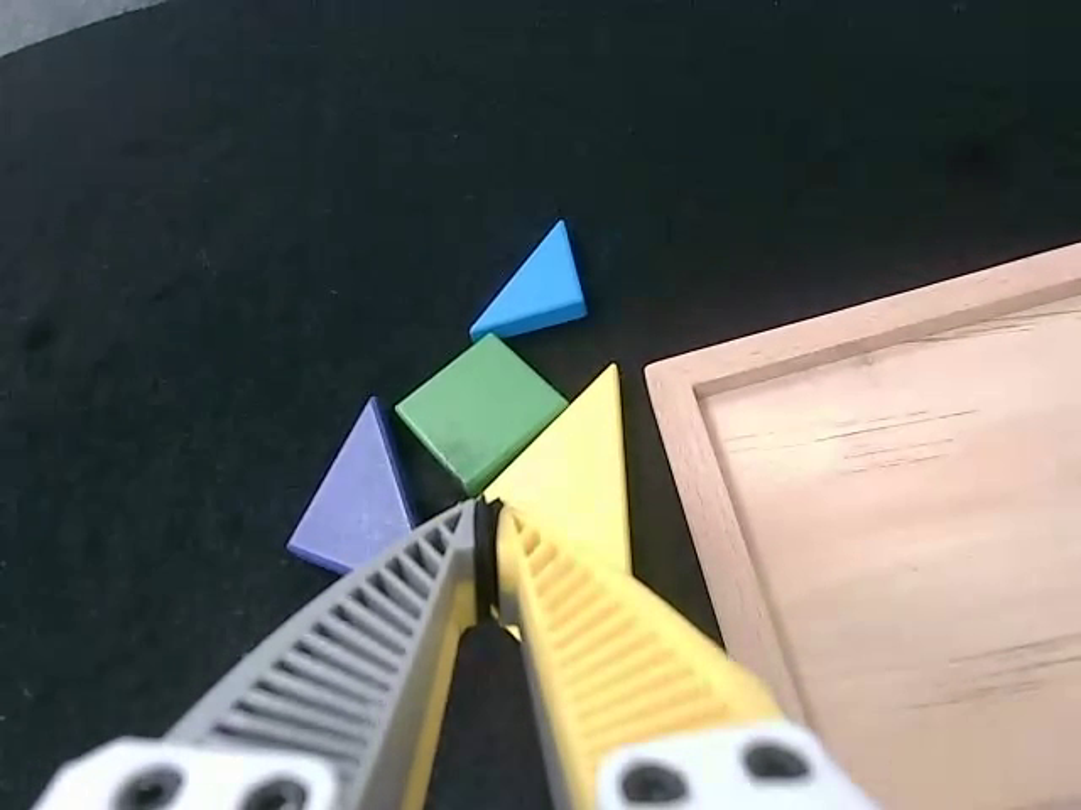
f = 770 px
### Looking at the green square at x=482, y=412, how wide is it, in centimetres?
3.5 cm

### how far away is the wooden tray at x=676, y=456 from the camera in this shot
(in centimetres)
18.7 cm

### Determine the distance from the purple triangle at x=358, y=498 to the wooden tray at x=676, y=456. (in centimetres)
8.1 cm

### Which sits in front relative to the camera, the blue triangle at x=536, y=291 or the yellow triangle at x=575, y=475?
the yellow triangle

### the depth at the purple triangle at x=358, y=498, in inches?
7.7 in

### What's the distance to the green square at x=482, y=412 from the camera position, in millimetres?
200 mm

